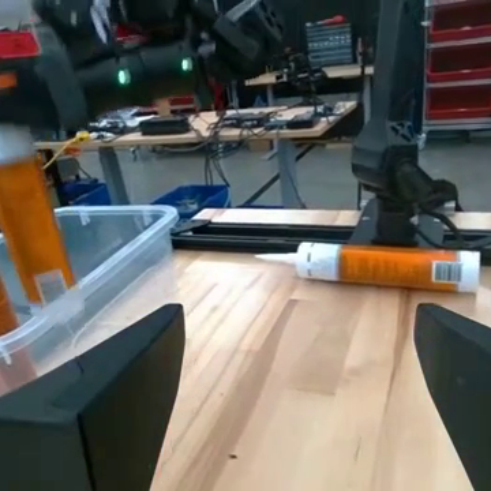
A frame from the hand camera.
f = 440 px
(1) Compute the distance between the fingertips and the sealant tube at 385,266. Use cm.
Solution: about 44.6 cm
